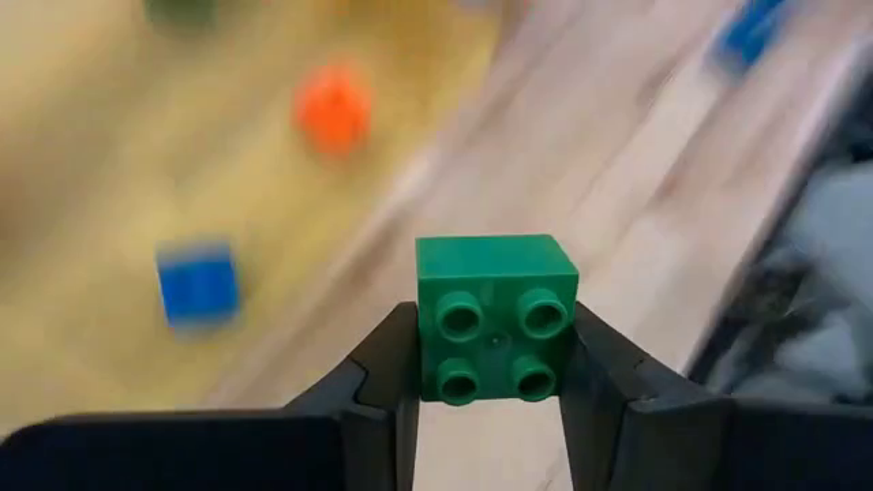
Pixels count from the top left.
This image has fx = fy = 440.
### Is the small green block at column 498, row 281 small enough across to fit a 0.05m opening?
yes

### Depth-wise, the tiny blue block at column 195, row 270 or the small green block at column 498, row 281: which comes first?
the small green block

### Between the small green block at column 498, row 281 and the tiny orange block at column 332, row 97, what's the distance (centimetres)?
18.3cm

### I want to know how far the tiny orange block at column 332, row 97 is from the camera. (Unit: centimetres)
23.3cm

